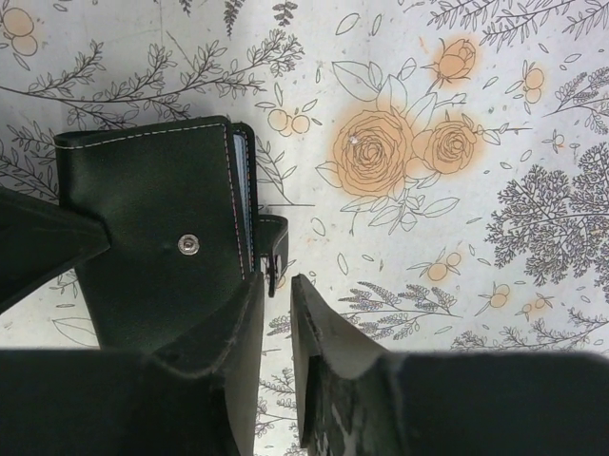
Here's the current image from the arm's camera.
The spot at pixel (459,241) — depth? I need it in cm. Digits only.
22.7
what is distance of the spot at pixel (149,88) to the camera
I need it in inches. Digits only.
6.5
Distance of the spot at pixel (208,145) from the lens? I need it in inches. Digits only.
6.4
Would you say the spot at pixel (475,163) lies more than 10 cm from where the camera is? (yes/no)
yes
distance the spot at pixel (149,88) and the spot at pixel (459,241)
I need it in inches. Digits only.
6.7
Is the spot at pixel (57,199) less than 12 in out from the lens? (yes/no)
yes
